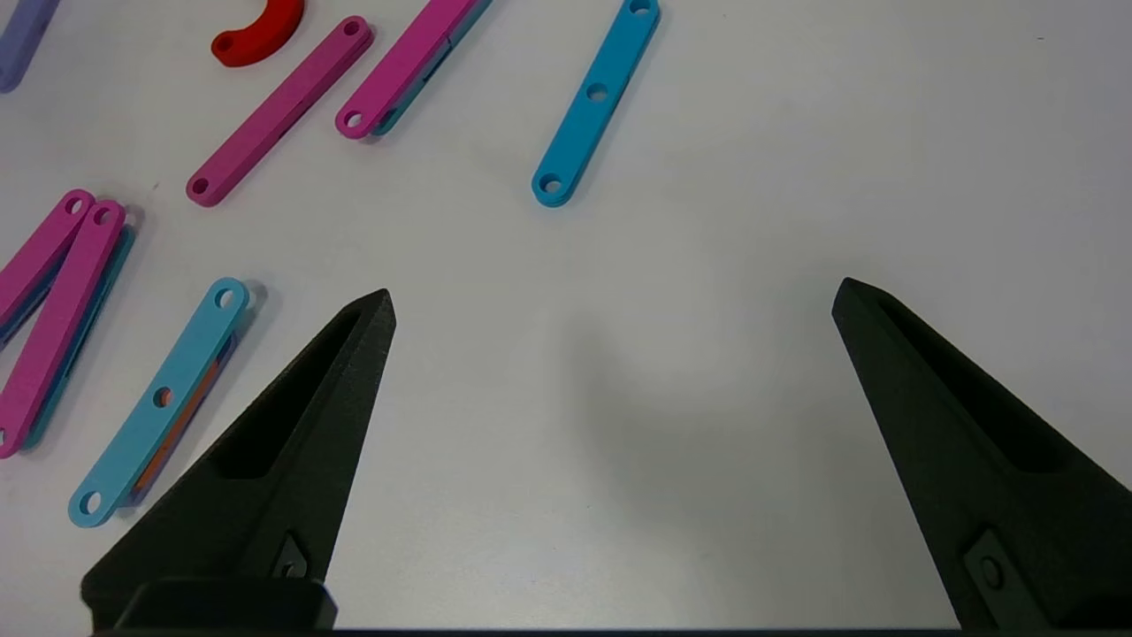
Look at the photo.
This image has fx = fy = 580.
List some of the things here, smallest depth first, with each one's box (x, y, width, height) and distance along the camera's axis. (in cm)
1. pink plastic bar: [0, 201, 126, 257], 26.4 cm
2. pink plastic bar: [335, 0, 145, 139], 27.6 cm
3. pink plastic bar: [0, 189, 95, 138], 28.1 cm
4. pink plastic bar: [187, 16, 186, 191], 29.5 cm
5. red curved plastic piece: [211, 0, 94, 67], 30.9 cm

